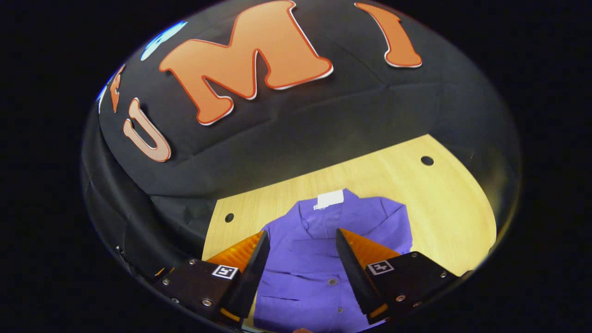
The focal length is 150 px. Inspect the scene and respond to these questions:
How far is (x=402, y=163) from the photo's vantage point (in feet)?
1.49

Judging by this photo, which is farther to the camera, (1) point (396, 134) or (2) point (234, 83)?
(1) point (396, 134)

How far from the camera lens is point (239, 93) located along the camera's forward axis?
274 millimetres

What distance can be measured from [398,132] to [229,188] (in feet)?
2.48

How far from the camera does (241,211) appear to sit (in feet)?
1.92

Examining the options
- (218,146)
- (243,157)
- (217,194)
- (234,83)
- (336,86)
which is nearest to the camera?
(234,83)

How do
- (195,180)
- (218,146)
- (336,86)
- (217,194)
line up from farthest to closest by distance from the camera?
(217,194) > (195,180) > (218,146) > (336,86)

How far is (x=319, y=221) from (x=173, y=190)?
701mm

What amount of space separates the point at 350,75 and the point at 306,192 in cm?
45.1

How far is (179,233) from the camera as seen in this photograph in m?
0.58

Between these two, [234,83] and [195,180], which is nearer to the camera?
[234,83]

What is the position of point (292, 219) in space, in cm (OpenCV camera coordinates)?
(-1.3, 17.6, 45.2)

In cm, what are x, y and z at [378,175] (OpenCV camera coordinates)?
(28.8, 2.1, 46.8)

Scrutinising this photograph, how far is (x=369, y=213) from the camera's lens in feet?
1.22

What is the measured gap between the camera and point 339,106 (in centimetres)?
34.4

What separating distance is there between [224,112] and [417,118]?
635 mm

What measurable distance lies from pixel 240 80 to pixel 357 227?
501 millimetres

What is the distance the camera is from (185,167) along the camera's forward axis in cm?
44.3

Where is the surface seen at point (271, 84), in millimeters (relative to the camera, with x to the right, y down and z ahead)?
(-54, -212, 269)

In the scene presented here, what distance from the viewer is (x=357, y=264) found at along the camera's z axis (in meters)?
0.07

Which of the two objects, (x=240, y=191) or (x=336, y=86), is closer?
(x=336, y=86)

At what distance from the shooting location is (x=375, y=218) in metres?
0.35

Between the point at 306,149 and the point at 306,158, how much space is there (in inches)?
1.92
